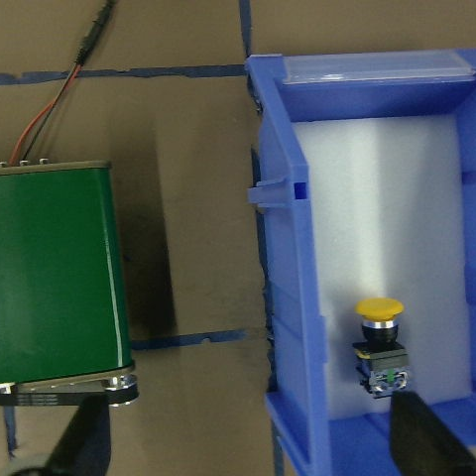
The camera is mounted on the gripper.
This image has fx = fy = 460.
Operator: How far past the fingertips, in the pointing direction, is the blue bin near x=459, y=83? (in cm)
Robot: 23
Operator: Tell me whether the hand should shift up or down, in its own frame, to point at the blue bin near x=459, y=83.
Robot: up
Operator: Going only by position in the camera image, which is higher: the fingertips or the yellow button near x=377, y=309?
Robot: the yellow button near x=377, y=309
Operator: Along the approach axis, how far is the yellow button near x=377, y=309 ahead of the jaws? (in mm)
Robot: 224
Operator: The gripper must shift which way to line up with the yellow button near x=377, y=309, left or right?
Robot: right
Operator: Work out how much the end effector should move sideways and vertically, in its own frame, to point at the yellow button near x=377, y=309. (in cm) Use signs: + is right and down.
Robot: [+12, +2]
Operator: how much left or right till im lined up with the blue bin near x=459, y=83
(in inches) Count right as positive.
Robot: +7
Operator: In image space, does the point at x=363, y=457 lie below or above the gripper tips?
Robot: below
